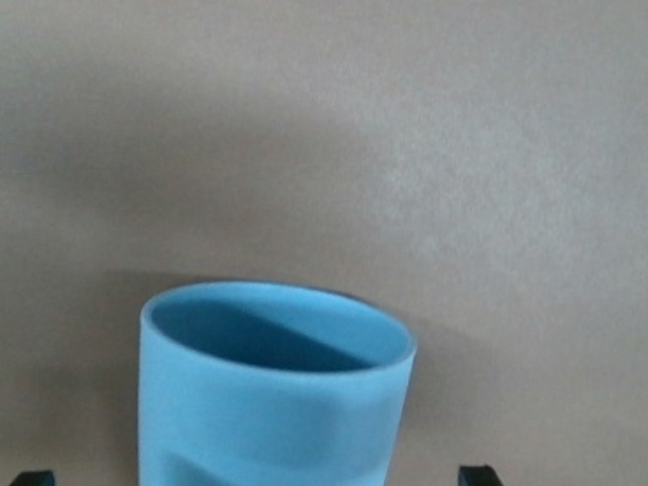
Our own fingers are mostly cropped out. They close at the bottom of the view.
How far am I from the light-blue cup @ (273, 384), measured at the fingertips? 23 millimetres
